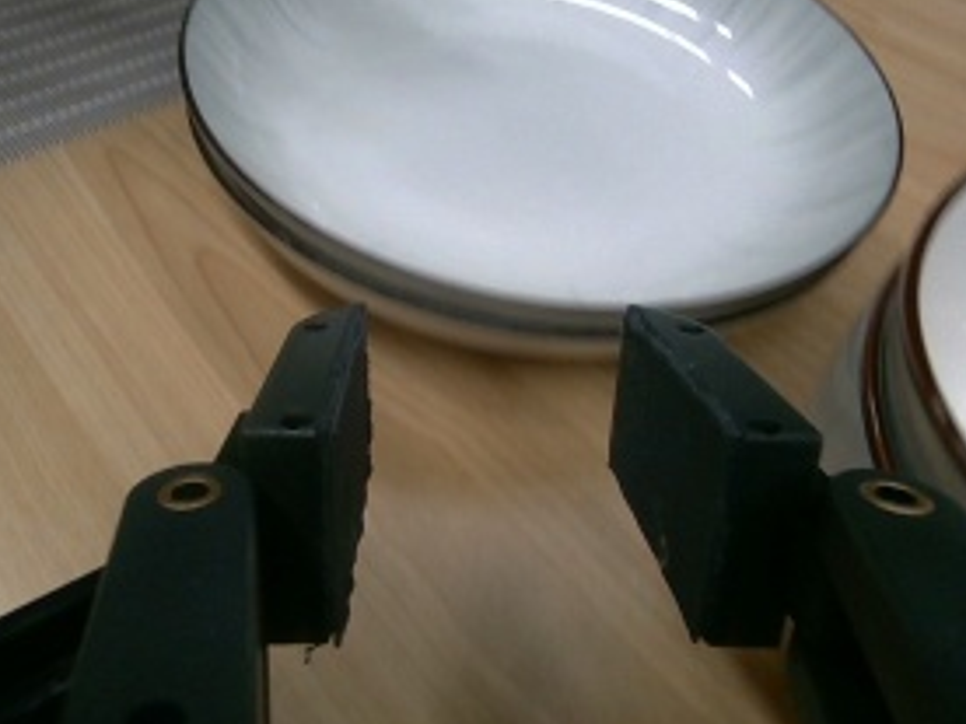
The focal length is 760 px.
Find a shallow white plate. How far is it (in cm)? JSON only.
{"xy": [547, 120], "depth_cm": 22.7}
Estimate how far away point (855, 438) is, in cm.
10.1
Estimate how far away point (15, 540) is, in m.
0.144
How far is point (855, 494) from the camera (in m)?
0.066
